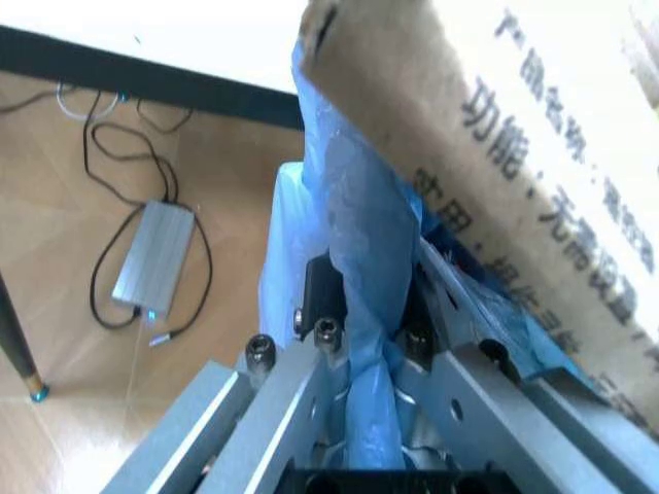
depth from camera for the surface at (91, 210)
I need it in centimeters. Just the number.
95.8
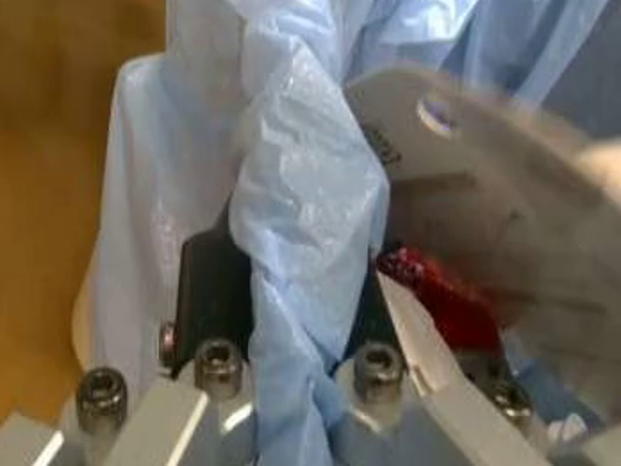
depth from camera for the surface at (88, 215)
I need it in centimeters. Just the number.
104.5
